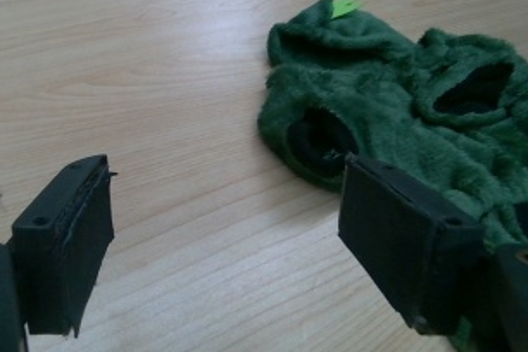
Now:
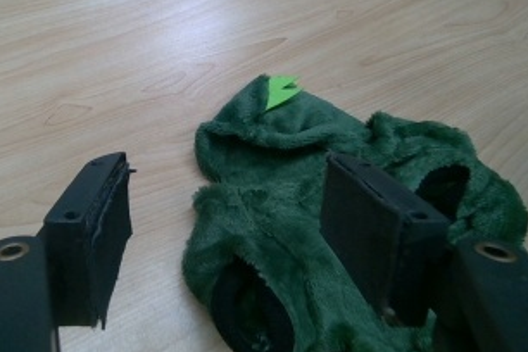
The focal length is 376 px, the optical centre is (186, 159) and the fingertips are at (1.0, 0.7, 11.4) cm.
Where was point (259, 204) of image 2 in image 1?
[324, 84]
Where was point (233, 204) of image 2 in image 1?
[303, 80]
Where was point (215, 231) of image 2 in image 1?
[286, 97]
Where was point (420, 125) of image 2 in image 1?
[469, 37]
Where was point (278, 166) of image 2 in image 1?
[339, 65]
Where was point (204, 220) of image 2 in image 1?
[277, 90]
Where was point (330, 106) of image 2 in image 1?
[386, 25]
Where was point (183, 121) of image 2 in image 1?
[256, 29]
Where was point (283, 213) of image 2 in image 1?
[344, 92]
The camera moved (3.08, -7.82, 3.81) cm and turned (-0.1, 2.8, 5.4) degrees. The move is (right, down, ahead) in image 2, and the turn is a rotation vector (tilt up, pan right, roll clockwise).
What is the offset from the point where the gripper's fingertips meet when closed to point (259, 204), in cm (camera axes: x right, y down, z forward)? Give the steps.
In image 1: (324, 84)
Lens distortion: small
Corrected for the turn = (324, 84) rotated by (0.1, -2.8, -5.4) degrees = (296, 73)
Shift in y = 73 − 204 = -131 px
Pixels from centre = 73 − 159 = -86 px
Depth = (focal length × move down − pixels from centre × move ahead) ÷ shift = (376 × (-7.82) − (-86) × 3.81) ÷ (-131) = (-2940.32 − (-327.66)) ÷ (-131) = -2612.66 ÷ (-131) = 19.9 cm
Right of the camera = (x − centre x) × depth ÷ focal length = (259 − 186) × 19.9 ÷ 376 = 3.9 cm
Down from the camera = (y − centre y) × depth ÷ focal length = (204 − 159) × 19.9 ÷ 376 = 2.4 cm
From the fingertips = (right, down, depth) − fingertips = (3.9, 2.4, 19.9) − (1.0, 0.7, 11.4) = (2.9, 1.7, 8.5) cm
Would closing now pinch that exact spot? no
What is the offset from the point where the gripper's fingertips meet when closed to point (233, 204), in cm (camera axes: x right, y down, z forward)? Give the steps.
In image 1: (303, 80)
Lens distortion: small
Corrected for the turn = (303, 80) rotated by (0.1, -2.8, -5.4) degrees = (275, 71)
Shift in y = 71 − 204 = -133 px
Pixels from centre = 71 − 159 = -88 px
Depth = (focal length × move down − pixels from centre × move ahead) ÷ shift = (376 × (-7.82) − (-88) × 3.81) ÷ (-133) = (-2940.32 − (-335.28)) ÷ (-133) = -2605.04 ÷ (-133) = 19.6 cm
Right of the camera = (x − centre x) × depth ÷ focal length = (233 − 186) × 19.6 ÷ 376 = 2.5 cm
Down from the camera = (y − centre y) × depth ÷ focal length = (204 − 159) × 19.6 ÷ 376 = 2.3 cm
From the fingertips = (right, down, depth) − fingertips = (2.5, 2.3, 19.6) − (1.0, 0.7, 11.4) = (1.5, 1.6, 8.2) cm
Would closing now pinch that exact spot? no
